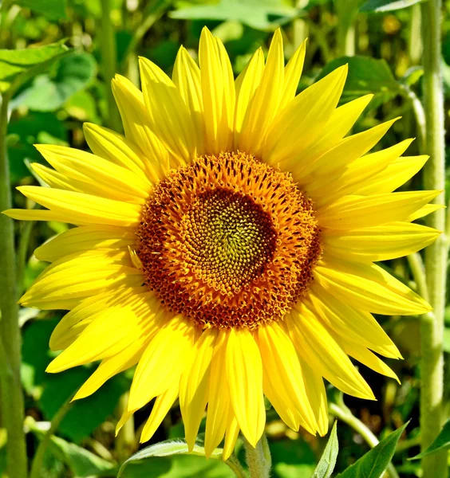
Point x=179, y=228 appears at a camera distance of 53.3 centimeters.
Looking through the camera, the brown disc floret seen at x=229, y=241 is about 53.7 centimeters away.
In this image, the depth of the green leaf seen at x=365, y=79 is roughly 58.4 centimeters.
